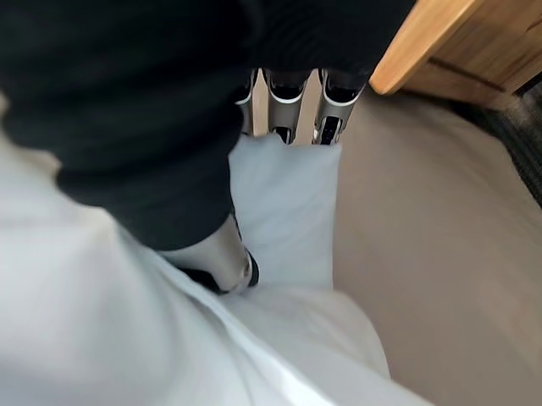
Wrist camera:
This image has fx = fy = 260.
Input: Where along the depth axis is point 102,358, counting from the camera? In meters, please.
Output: 0.114 m
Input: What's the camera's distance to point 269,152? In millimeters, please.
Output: 127 mm
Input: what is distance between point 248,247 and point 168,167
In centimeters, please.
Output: 8.7 cm
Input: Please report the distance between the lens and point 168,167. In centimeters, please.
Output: 5.8 cm
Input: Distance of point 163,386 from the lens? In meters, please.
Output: 0.111 m
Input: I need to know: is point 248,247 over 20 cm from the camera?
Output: no
